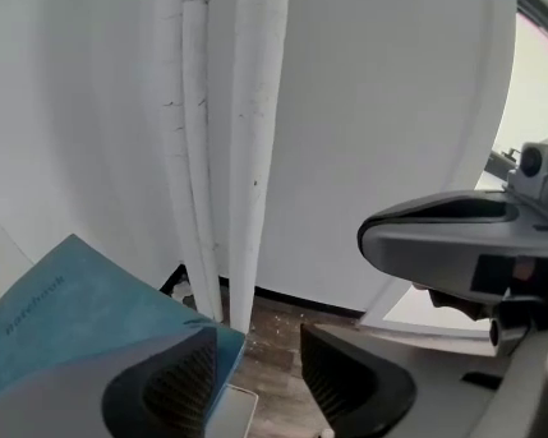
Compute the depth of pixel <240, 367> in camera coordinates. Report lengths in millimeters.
638 millimeters

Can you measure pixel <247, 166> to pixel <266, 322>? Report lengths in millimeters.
728 millimeters

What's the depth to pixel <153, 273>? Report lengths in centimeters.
74.3 centimeters

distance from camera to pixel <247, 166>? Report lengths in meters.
0.354 meters

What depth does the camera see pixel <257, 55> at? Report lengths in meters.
0.255 meters

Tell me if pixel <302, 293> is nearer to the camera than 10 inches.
no

